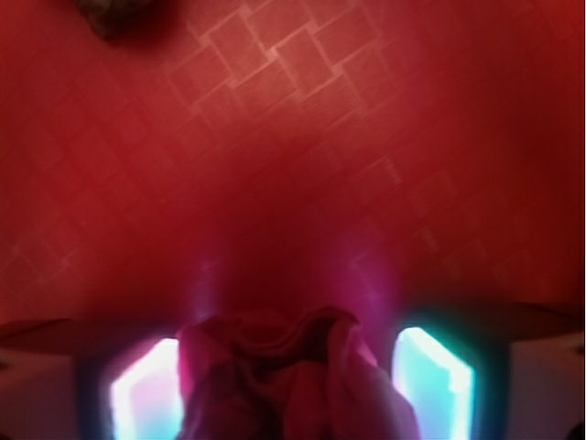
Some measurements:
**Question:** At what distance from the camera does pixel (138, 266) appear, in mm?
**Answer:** 63 millimeters

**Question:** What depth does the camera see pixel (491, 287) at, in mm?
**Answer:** 64 millimeters

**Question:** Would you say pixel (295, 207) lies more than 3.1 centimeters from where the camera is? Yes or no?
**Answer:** yes

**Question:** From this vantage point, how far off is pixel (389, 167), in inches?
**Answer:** 2.3 inches

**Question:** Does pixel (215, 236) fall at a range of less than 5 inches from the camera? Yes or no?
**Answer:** yes

